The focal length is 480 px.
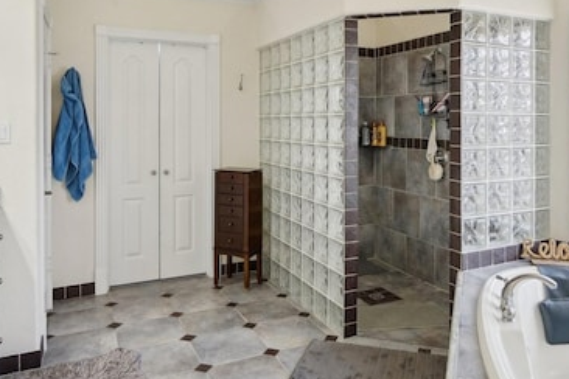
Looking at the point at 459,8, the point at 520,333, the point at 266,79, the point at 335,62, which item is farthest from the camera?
the point at 266,79

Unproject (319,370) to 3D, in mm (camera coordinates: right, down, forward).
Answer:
(205, 998, 2765)

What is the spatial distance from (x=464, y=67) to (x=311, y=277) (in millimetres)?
1794

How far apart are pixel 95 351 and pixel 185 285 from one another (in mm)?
1225

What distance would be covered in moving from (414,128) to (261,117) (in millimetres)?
1401

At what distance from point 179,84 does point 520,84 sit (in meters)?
2.78

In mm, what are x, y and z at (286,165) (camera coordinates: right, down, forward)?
(29, -206, 3908)

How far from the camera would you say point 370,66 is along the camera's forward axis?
4702 mm

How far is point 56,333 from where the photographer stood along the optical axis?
3393 millimetres

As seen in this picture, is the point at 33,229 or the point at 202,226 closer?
the point at 33,229

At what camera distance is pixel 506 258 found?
290cm

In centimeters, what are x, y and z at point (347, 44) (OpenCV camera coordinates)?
(40, -92, 293)

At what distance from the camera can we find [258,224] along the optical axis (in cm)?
412

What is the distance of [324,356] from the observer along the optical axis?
115 inches

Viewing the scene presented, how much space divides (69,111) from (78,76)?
29 centimetres

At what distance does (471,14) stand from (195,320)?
2.74 m

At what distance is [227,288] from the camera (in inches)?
165

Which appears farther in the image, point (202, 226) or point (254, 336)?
point (202, 226)

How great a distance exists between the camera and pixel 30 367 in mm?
2907

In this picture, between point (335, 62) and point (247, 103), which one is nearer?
point (335, 62)

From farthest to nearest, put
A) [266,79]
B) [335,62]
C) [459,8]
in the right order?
[266,79]
[335,62]
[459,8]

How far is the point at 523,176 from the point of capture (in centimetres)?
293

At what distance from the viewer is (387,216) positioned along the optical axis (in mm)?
4713
